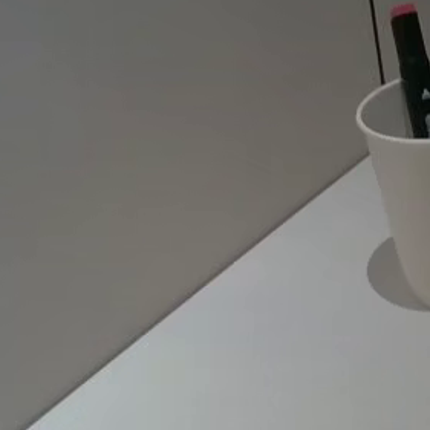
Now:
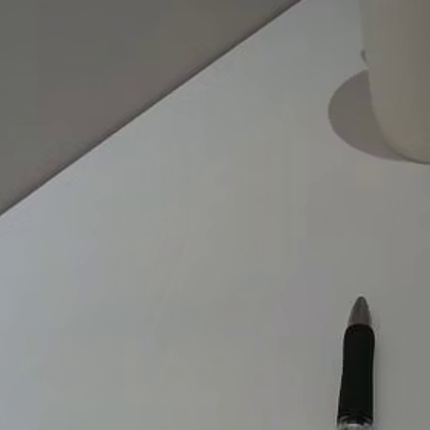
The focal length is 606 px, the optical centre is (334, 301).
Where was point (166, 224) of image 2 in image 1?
[229, 372]
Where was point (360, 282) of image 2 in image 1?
[387, 418]
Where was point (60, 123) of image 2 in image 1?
[148, 291]
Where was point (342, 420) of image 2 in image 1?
out of view
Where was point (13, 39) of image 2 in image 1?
[116, 233]
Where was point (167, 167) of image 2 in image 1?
[232, 323]
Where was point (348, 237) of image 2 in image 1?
[379, 381]
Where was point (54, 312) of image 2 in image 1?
out of view
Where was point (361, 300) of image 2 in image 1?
out of view
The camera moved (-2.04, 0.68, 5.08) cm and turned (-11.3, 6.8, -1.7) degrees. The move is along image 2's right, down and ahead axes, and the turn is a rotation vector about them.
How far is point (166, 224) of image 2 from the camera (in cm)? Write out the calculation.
Match in image 1: (229, 372)
Lens distortion: small
With the camera's turn undone = (229, 372) rotated by (11.3, -6.8, 1.7) degrees = (153, 248)
Disparity in y = 248 - 224 = 24 px
Pixels from centre = 248 - 301 = -53 px
Depth = (focal length * move down - pixels from centre * move ahead) / disparity = (606 * 0.68 - (-53) * 5.08) / 24 = (412.08 - (-269.24)) / 24 = 681.32 / 24 = 28.4 cm
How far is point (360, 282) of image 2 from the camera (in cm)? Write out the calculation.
Match in image 1: (387, 418)
Lens distortion: small
With the camera's turn undone = (387, 418) rotated by (11.3, -6.8, 1.7) degrees = (313, 297)
Disparity in x = 313 - 360 = -47 px
Pixels from centre = 313 - 334 = -21 px
Depth = (focal length * move right - pixels from centre * move ahead) / disparity = (606 * (-2.04) - (-21) * 5.08) / (-47) = (-1236.24 - (-106.68)) / (-47) = -1129.56 / (-47) = 24.0 cm
